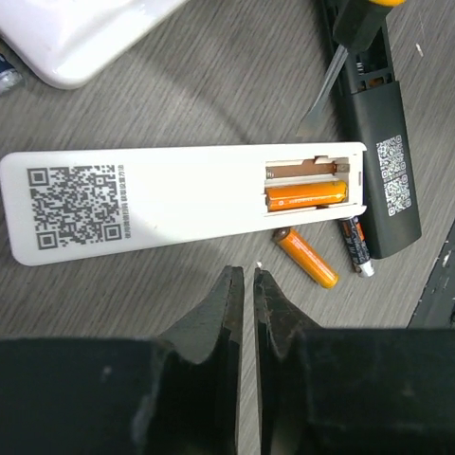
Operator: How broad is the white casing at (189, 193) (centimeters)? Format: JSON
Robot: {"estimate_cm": 3}
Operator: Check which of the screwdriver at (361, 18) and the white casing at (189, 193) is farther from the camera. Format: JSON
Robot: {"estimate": "white casing"}
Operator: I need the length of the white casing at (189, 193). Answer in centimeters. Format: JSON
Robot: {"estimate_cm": 15}
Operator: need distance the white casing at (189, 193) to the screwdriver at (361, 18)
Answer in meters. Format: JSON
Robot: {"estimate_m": 0.08}
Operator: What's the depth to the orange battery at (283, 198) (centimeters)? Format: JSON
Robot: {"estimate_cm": 16}
